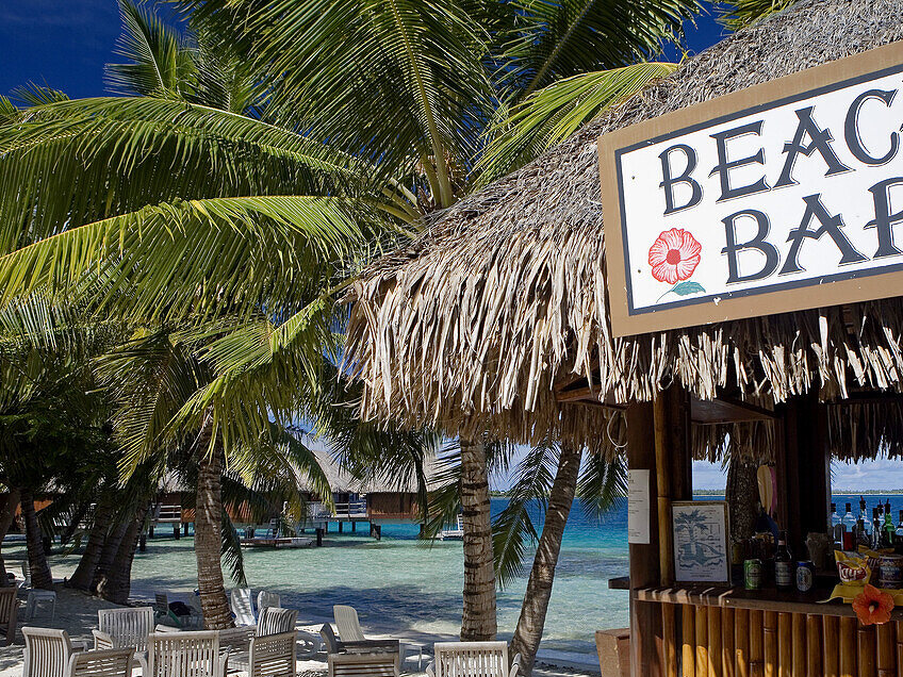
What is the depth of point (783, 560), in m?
3.35
